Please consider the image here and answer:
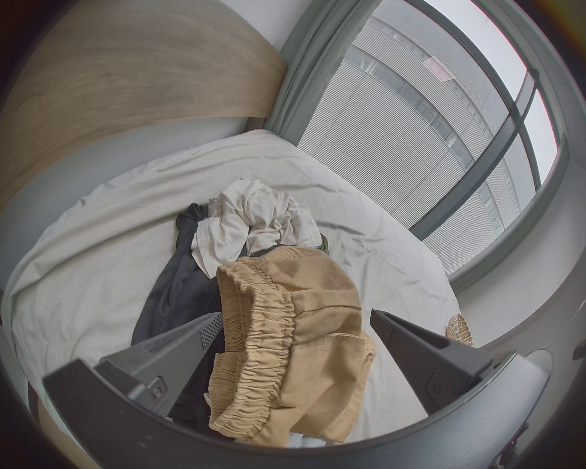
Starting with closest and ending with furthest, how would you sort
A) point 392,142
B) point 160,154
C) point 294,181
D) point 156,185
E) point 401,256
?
point 156,185
point 160,154
point 294,181
point 401,256
point 392,142

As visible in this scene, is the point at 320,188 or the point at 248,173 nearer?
the point at 248,173

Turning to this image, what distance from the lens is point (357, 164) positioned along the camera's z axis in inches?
44.34

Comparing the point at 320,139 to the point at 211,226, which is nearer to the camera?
the point at 211,226

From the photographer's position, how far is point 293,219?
0.362 m

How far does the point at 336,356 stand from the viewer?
113 millimetres

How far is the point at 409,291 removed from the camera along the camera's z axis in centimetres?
52.3

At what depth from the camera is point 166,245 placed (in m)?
0.232

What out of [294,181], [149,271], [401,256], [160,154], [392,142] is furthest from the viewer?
[392,142]

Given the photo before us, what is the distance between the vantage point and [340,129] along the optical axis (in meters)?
1.003

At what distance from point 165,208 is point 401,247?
40.15 inches

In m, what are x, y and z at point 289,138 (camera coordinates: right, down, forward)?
(-0.023, -0.683, 1.010)

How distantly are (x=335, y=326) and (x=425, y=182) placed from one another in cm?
153.7

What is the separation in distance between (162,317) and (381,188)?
146.6cm

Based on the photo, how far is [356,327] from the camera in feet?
0.412

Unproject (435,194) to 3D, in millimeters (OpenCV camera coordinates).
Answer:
(1275, -361, 1090)

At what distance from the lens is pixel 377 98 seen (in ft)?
2.639

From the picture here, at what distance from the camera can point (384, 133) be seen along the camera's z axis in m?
0.939

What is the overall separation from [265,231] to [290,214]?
0.251 feet

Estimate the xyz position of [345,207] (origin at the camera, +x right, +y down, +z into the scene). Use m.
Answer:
(0.241, -0.129, 0.707)

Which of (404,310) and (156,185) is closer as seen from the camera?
(156,185)

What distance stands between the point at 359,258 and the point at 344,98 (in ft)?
3.626

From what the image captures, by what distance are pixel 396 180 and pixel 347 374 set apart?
141.1 cm
